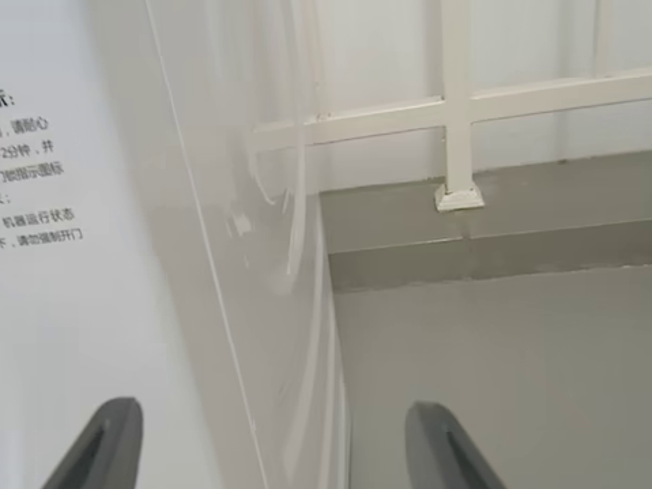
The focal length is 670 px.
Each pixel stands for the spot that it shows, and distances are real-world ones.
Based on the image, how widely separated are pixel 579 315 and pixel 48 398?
811 millimetres

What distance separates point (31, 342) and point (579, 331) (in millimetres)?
788

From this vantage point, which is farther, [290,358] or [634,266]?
[634,266]

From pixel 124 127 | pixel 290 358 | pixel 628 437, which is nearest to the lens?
pixel 124 127

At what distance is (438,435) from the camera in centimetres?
9.9

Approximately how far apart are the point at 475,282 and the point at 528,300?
3.38 inches

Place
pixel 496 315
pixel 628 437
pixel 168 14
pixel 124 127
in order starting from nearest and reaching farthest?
pixel 124 127 < pixel 168 14 < pixel 628 437 < pixel 496 315

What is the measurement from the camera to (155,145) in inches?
7.93

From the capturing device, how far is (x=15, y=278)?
0.199 m

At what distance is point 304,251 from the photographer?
495 millimetres

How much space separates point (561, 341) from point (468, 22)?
432 mm

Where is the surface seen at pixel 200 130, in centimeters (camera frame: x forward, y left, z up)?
(24.3, 4.5, 4.1)

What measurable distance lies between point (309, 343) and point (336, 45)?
2.049ft

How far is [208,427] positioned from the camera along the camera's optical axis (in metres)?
0.229

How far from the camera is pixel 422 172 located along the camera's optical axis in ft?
3.659

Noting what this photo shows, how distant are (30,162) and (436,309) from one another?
0.826 meters

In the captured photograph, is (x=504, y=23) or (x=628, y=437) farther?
(x=504, y=23)

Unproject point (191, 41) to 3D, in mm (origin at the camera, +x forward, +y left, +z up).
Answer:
(245, 49, 72)

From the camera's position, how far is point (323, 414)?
0.517 meters

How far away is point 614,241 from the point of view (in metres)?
0.984

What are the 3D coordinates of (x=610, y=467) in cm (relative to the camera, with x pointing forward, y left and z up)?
(66.2, -27.5, -21.8)

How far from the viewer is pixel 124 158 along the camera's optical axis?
184 millimetres

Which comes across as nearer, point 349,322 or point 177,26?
point 177,26
